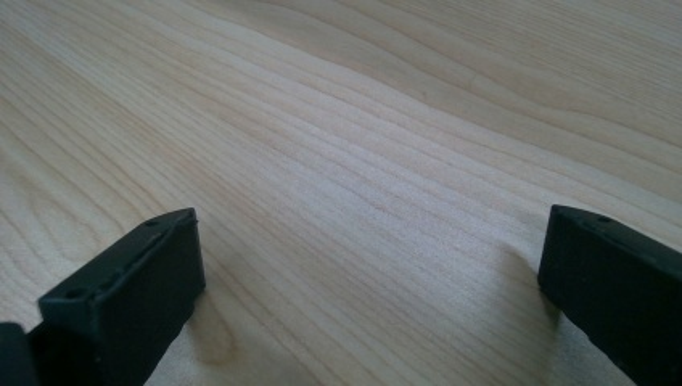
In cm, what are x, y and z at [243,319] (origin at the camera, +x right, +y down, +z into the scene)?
(-2.6, 3.4, 9.4)

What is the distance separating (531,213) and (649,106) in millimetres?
70

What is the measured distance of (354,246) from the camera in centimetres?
10.3

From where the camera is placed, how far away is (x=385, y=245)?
104mm

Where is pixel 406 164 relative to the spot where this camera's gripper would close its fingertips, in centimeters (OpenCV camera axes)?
(1.3, -1.8, 0.4)

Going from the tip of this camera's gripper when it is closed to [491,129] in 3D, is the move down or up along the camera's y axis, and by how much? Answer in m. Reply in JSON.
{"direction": "up", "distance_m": 0.031}

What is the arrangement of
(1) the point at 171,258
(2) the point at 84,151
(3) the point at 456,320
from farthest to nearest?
1. (2) the point at 84,151
2. (3) the point at 456,320
3. (1) the point at 171,258

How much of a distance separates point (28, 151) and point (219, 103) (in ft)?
0.21

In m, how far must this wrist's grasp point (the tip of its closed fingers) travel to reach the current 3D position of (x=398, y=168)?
0.02

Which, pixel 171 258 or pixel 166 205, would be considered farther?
pixel 166 205

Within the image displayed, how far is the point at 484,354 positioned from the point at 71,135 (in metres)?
0.15

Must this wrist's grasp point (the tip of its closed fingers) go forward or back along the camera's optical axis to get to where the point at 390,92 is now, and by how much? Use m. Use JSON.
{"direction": "forward", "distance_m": 0.018}

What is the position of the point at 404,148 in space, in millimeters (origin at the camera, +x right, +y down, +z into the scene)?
(22, -15, 119)

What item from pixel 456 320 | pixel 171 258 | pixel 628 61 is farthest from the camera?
pixel 628 61

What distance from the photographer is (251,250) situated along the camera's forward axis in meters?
0.10

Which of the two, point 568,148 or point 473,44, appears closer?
point 568,148

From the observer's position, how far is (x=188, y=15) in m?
0.15

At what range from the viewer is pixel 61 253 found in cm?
10.1

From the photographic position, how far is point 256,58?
0.450 ft

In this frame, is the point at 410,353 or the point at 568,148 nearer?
the point at 410,353

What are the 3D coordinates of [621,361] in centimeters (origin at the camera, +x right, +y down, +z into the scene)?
(5.4, 3.2, 6.7)

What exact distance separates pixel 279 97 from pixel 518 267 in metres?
0.10

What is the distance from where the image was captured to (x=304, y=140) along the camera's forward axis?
12.0 cm

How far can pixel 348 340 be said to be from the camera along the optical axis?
92 mm

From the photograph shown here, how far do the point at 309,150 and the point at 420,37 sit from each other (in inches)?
2.79

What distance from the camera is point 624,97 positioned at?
0.429 feet
